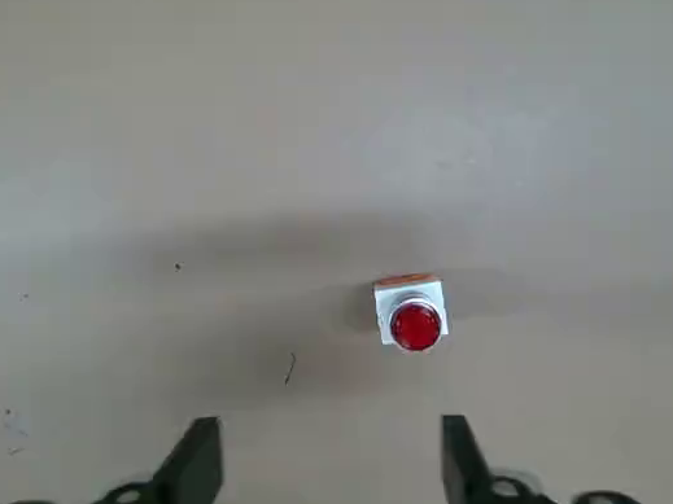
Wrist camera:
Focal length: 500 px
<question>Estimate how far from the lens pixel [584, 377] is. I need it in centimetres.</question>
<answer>Its depth is about 31.8 cm.</answer>
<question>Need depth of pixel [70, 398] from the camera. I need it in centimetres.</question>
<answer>Roughly 34.7 cm.</answer>
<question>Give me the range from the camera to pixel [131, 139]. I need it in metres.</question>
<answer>Around 0.325 m.</answer>
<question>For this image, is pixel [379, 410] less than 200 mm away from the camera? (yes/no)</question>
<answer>No.</answer>
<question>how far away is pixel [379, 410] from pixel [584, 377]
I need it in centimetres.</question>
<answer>Approximately 13.5 cm.</answer>
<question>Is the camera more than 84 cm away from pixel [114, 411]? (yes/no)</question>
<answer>No.</answer>
